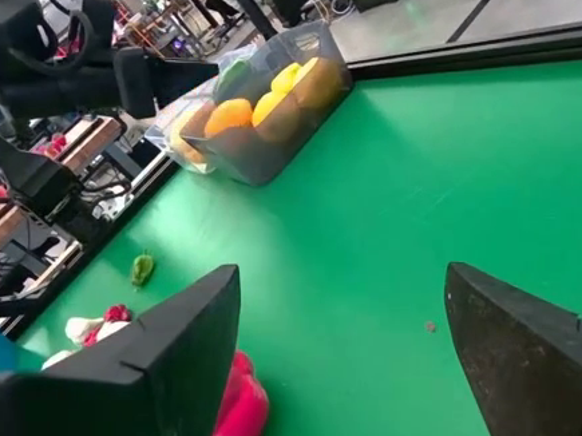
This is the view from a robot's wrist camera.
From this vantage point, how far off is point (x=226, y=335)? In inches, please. 3.6 inches
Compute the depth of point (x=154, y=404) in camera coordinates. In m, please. 0.062 meters
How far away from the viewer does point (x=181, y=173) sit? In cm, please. 73.6 centimeters
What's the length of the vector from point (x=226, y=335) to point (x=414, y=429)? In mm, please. 162 millimeters
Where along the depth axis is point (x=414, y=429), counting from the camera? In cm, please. 21.3 centimeters
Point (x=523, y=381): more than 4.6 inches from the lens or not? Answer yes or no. no
